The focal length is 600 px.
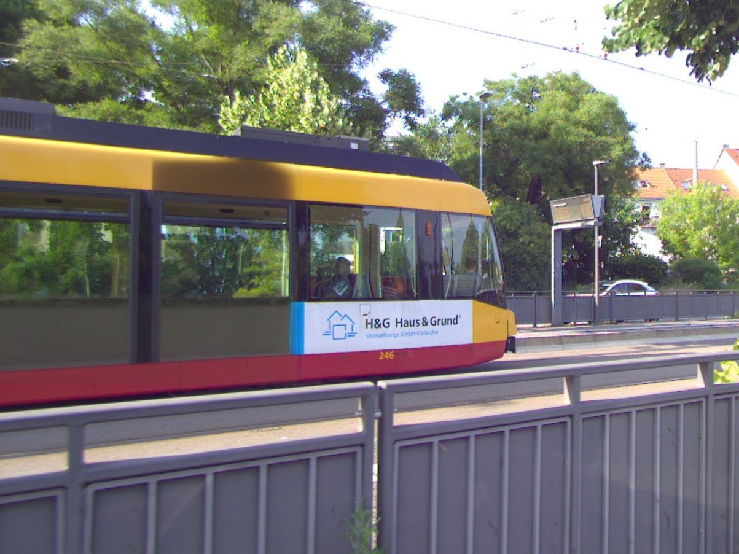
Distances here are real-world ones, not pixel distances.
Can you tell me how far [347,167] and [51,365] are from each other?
13.4 feet

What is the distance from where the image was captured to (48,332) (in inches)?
276

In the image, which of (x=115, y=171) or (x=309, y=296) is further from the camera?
(x=309, y=296)

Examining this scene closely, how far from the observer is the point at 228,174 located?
7.75m

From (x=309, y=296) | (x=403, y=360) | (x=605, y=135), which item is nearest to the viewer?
(x=309, y=296)

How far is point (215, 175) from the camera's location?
7.71 meters

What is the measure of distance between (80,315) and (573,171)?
980 inches

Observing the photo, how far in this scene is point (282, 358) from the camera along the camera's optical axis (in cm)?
793

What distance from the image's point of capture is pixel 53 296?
7.03 metres

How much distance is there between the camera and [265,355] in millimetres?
7857

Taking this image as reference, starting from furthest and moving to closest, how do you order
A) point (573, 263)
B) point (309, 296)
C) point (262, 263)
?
point (573, 263) → point (262, 263) → point (309, 296)

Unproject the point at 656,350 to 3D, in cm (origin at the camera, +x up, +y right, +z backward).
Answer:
(-148, 594, -1191)

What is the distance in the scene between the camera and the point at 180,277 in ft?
24.9

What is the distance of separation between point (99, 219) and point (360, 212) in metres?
4.57

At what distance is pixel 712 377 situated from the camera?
870cm

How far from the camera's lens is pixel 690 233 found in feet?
120

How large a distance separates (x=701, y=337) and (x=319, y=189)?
443 inches

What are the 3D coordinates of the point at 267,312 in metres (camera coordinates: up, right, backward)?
(-0.42, -1.24, -7.85)

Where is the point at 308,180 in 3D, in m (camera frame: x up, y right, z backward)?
(1.22, -0.78, -8.11)

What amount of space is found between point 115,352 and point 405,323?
11.7ft

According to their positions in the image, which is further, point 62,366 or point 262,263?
point 262,263

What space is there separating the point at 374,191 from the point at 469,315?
2333 mm

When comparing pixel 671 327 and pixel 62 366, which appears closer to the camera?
pixel 62 366
